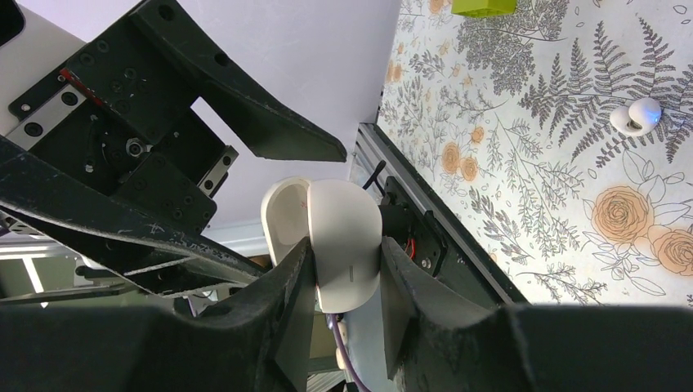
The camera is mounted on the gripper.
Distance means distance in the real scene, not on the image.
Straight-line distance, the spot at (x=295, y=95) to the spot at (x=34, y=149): 58.1 cm.
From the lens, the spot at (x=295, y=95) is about 70.3 cm away.
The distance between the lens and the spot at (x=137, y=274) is 17.6 cm.
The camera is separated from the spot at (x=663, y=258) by 21.7 cm.
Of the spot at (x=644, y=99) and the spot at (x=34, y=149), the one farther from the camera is the spot at (x=644, y=99).
